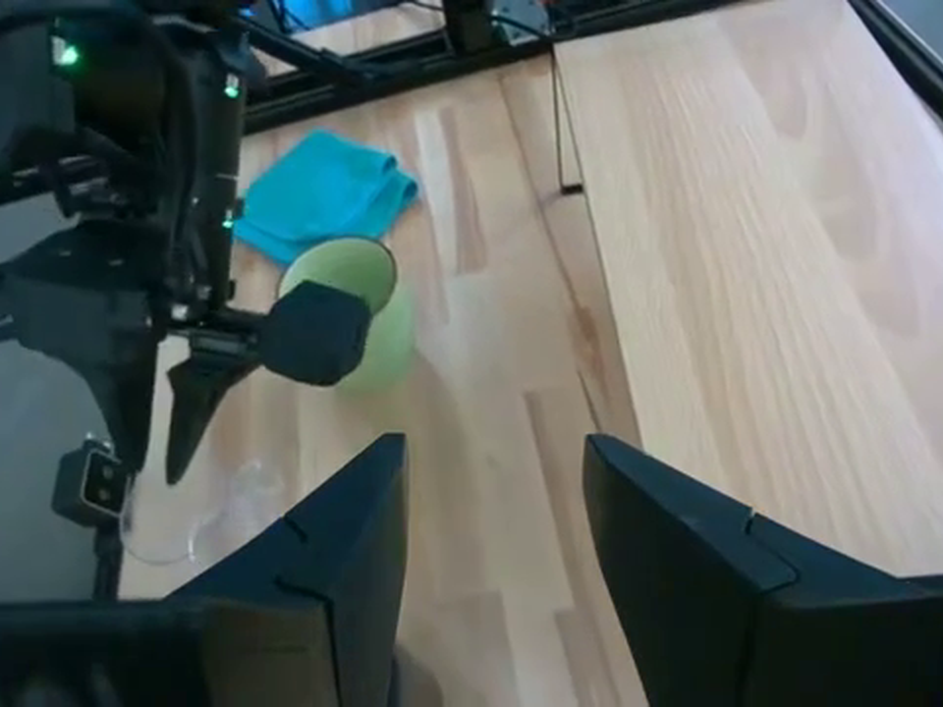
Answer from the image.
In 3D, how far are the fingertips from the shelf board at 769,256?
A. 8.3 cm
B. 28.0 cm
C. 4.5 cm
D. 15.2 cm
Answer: B.
